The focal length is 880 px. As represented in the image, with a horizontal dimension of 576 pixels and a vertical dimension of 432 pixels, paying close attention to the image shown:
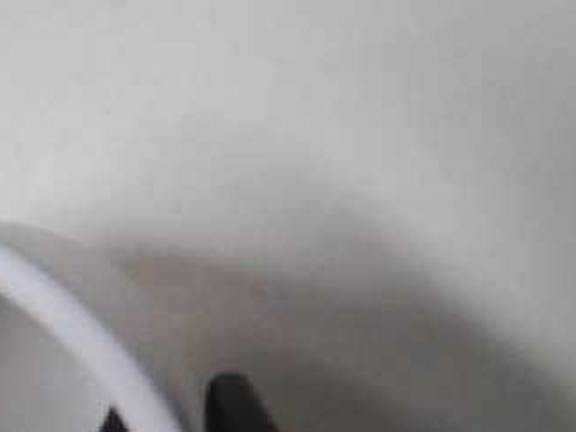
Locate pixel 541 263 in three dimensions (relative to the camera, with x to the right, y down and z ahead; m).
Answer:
(0.049, 0.009, 0.182)

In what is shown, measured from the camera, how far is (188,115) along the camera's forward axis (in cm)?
20.2

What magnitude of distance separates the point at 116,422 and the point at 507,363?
102mm

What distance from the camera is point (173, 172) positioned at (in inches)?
7.88

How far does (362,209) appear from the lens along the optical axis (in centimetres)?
19.0

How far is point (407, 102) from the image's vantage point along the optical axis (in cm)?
19.2

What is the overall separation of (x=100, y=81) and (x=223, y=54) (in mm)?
31

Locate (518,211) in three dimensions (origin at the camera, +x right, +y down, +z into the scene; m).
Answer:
(0.046, -0.001, 0.184)

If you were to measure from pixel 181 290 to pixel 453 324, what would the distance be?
0.191 ft

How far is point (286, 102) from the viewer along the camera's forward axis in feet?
0.648

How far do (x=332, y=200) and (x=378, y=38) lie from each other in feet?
0.121

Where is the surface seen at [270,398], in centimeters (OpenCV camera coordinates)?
(-0.4, 3.9, 18.8)

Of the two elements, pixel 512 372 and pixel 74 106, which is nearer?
pixel 512 372

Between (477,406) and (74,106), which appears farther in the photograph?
(74,106)

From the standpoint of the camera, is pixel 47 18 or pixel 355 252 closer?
pixel 355 252

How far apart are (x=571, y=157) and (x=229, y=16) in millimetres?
80

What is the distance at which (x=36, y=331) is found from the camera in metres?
0.163

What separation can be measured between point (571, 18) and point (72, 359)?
4.77 inches

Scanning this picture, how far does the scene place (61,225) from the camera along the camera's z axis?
0.203 m

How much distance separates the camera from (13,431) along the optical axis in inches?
6.46

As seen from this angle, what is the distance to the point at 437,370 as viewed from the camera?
18.2cm
